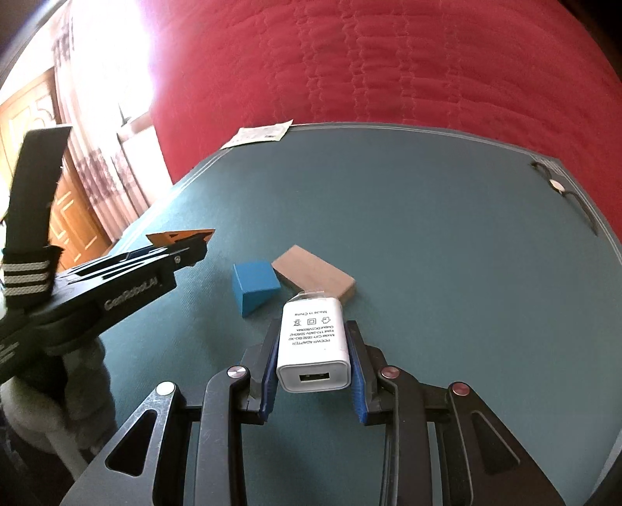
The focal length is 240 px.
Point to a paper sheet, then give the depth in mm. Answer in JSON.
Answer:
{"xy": [261, 134], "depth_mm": 447}

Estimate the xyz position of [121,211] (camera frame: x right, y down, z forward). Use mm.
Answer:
(-1771, -484, 1679)

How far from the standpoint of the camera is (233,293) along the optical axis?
17.9 cm

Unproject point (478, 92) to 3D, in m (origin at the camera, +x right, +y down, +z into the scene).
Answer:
(0.332, -0.338, 0.294)

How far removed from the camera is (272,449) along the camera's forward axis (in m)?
0.10

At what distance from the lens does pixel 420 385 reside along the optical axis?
0.07m

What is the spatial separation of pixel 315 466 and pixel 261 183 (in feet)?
0.99

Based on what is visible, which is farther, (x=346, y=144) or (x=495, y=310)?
(x=346, y=144)

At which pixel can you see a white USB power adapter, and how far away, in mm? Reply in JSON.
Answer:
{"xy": [314, 343], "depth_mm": 93}

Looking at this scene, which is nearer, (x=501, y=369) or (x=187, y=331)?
(x=501, y=369)

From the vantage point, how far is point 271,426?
0.11 m

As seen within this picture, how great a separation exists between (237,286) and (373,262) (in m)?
0.10

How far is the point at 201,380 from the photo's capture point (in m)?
0.13

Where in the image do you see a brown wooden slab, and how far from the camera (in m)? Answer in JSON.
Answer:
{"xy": [315, 278], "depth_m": 0.158}

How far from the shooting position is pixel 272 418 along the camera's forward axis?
11.2cm

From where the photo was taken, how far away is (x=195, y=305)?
0.18 metres

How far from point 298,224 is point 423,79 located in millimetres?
414

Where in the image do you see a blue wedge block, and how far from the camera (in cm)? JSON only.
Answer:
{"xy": [255, 286], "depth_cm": 15.2}

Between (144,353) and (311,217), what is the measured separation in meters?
0.20

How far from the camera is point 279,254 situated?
200mm

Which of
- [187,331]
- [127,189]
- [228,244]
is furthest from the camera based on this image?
[127,189]
